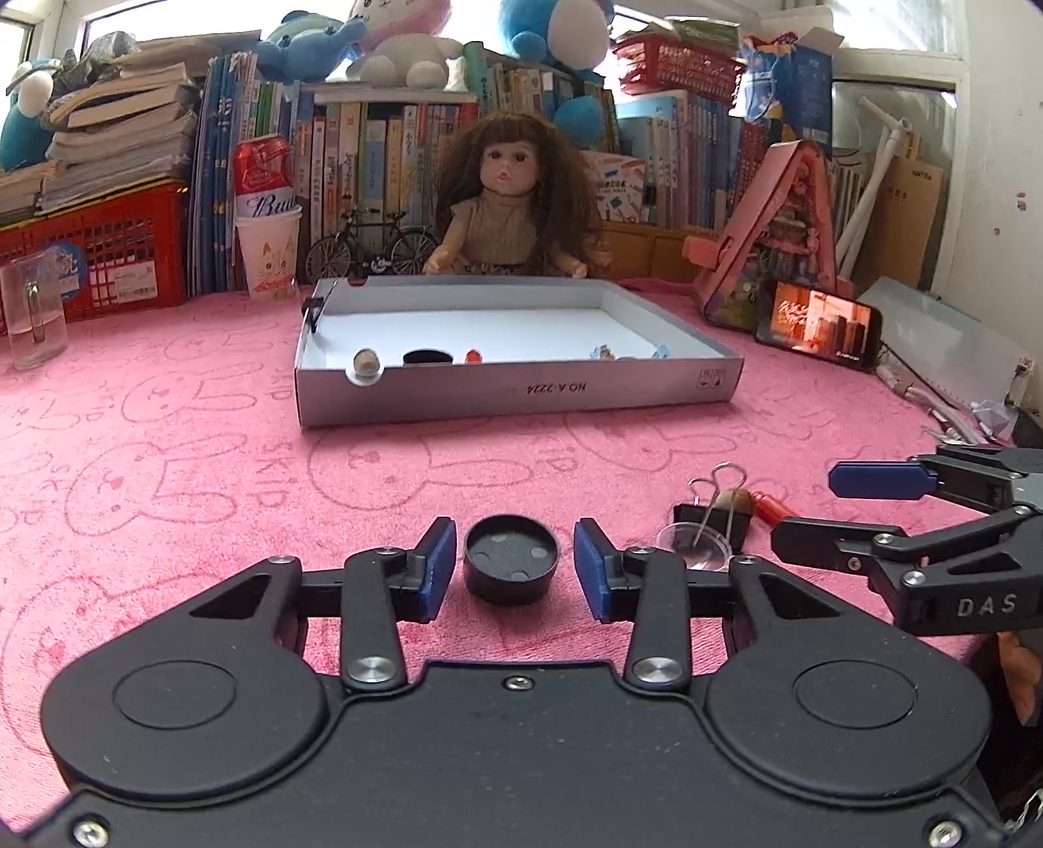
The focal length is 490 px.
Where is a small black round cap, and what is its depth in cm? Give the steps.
Location: (512, 566)
Edges: (506, 606), (515, 514)
Size in pixels = √((515 - 506)² + (606 - 514)²) = 92 px
Real size ≈ 3.3 cm
Distance from the camera = focal length × real size / size in pixels = 490 × 3.3 / 92 = 17.6 cm
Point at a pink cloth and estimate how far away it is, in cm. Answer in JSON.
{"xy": [195, 470], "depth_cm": 20.3}
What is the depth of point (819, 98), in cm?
61.5
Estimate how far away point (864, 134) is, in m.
0.689
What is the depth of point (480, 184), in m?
0.508
